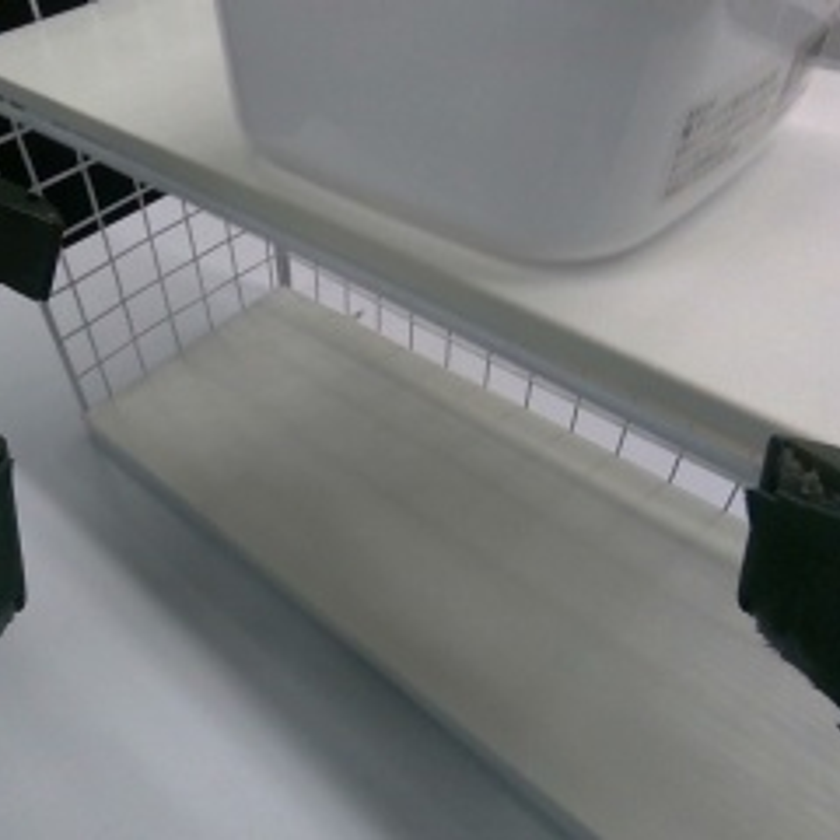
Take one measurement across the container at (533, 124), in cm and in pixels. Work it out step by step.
Actual span ≈ 12.4 cm
Edges: (246, 131), (768, 131)
Apparent span = 768 - 246 = 522 px
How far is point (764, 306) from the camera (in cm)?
14.6
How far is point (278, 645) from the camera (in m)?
0.326
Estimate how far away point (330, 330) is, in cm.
45.1
